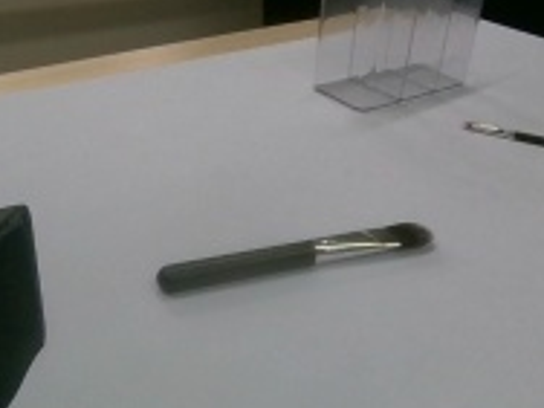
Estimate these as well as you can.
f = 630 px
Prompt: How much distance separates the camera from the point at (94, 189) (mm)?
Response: 349 mm.

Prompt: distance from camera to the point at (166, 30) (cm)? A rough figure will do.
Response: 176 cm.

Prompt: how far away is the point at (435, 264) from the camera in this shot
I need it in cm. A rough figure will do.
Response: 31 cm.

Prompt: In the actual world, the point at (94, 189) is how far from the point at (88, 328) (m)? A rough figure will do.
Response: 0.11 m.

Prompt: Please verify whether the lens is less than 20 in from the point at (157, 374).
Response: Yep.

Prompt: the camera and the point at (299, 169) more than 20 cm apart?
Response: Yep.

